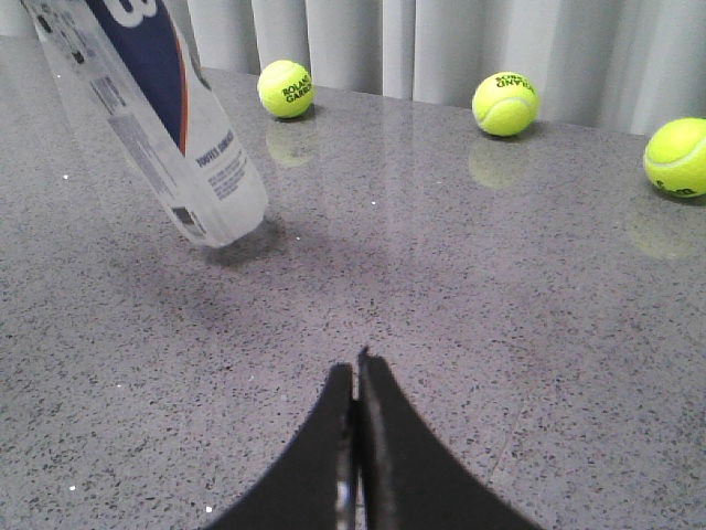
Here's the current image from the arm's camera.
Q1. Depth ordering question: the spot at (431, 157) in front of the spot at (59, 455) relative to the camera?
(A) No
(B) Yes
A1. (A)

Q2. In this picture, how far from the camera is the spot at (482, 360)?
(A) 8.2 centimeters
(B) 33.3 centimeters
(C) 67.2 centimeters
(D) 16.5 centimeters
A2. (B)

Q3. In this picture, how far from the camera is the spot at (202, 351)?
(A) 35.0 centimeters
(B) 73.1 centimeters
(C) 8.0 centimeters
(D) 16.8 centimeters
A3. (A)

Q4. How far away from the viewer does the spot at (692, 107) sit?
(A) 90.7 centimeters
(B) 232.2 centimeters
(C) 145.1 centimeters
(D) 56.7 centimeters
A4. (D)

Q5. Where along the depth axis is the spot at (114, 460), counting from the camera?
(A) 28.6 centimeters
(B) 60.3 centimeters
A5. (A)

